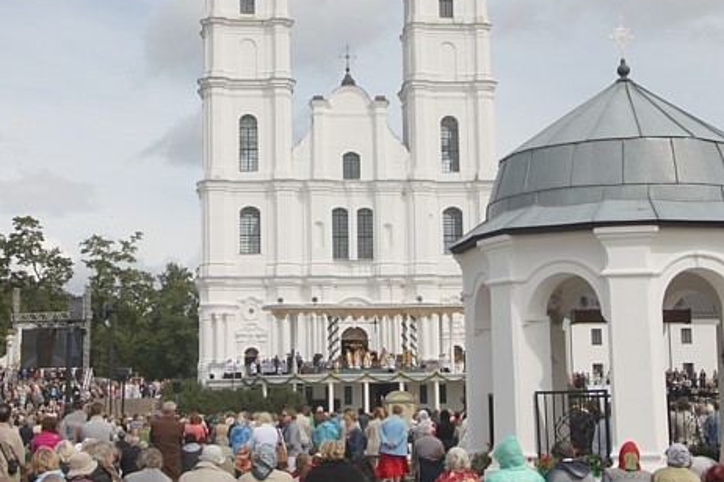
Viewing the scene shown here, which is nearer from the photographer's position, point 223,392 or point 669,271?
point 669,271

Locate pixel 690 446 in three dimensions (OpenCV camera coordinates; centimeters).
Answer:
(437, 274, 1705)

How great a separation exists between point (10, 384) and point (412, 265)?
2363 cm

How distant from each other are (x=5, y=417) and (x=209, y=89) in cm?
5420

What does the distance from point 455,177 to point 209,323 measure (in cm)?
1511

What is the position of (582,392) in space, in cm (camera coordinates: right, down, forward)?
(254, 174, 1478)

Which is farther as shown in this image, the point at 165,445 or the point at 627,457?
the point at 165,445

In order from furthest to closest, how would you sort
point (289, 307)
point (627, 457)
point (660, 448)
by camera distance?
1. point (289, 307)
2. point (660, 448)
3. point (627, 457)

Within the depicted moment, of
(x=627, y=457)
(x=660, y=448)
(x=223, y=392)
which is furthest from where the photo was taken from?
(x=223, y=392)

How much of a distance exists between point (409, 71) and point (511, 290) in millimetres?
53851

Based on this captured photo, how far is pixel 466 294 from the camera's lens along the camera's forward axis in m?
17.6

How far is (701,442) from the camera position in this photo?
58.0 feet

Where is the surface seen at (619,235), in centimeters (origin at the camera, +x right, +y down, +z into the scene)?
(300, -6, 1482)

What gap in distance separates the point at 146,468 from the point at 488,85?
193 feet

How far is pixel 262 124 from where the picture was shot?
220 ft

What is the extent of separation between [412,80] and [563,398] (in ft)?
175

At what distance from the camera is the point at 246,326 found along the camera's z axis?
6506cm

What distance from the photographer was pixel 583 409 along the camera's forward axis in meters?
15.7

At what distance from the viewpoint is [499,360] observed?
1591cm

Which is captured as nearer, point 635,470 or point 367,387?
point 635,470

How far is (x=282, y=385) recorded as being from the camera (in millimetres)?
54605

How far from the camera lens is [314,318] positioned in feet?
212

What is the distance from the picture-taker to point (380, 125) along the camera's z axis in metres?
68.7
